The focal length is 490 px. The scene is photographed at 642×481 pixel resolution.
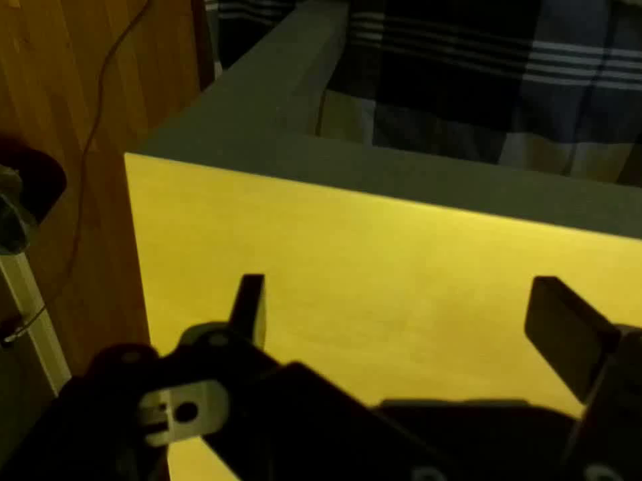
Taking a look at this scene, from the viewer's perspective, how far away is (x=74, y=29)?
47.12 inches

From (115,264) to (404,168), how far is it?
5.239 ft

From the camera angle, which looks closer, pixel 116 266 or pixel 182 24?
pixel 182 24

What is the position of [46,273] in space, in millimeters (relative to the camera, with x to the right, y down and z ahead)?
(-983, 119, 1718)

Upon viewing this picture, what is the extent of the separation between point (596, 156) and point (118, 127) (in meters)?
1.196

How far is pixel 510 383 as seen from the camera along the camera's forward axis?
247 mm

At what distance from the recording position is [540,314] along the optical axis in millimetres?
155

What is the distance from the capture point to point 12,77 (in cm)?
130.3

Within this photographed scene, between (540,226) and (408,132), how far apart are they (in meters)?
0.373

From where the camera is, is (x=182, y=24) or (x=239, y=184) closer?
(x=239, y=184)

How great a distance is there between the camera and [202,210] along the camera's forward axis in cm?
21.5

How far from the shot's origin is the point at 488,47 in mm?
497

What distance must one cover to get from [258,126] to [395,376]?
0.146 m

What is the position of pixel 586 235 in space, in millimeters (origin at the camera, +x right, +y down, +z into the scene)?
(102, -2, 193)

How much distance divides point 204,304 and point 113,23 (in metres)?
1.165

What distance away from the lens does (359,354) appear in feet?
0.834

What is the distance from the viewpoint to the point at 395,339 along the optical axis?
0.798 feet

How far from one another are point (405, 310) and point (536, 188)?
78 mm

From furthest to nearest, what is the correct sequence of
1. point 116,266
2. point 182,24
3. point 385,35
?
point 116,266
point 182,24
point 385,35

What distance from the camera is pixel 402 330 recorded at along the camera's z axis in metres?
0.239

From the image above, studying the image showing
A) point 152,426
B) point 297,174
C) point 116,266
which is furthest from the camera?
point 116,266

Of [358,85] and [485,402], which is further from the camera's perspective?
[358,85]

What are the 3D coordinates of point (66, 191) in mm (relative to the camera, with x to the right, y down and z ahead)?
(-788, -152, 1489)
